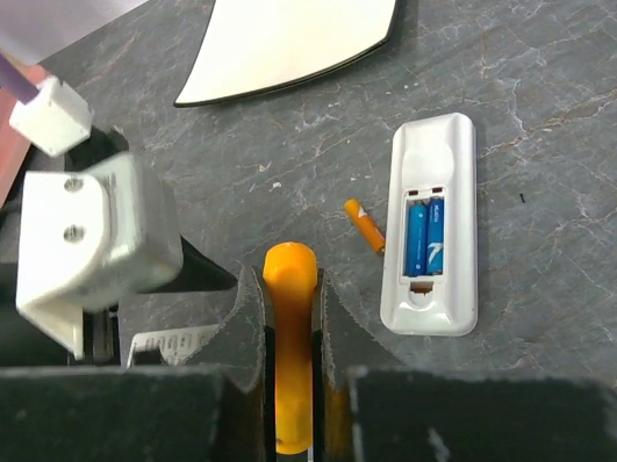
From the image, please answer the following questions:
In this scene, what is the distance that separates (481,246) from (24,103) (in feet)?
0.715

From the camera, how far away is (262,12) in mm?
425

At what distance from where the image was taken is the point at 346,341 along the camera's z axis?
95 millimetres

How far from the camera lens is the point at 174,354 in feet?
1.056

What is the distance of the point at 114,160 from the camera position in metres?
0.146

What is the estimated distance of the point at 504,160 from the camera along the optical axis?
26.0 centimetres

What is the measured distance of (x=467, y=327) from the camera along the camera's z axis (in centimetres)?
22.1

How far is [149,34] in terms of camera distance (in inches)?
22.28

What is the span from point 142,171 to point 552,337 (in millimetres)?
194

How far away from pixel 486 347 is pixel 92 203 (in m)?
0.190

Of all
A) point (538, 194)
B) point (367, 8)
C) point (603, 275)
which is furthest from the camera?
point (367, 8)

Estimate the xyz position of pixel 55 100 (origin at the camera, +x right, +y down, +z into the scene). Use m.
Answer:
(-0.080, -0.041, 0.141)

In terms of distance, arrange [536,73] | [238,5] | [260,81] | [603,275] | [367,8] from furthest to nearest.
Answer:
[238,5]
[260,81]
[367,8]
[536,73]
[603,275]

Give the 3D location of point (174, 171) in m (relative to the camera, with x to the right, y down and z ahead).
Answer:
(-0.123, -0.055, 0.416)

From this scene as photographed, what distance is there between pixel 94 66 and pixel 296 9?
0.353m

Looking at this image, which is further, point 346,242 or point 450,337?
point 346,242

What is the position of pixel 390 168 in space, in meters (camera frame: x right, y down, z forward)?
(0.054, -0.041, 0.298)

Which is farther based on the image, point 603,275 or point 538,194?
point 538,194

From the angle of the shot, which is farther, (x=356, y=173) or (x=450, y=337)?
(x=356, y=173)

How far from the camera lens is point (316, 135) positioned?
34.4cm

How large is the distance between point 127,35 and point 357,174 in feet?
1.499

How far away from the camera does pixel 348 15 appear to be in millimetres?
358

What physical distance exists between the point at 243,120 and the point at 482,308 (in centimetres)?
25.8
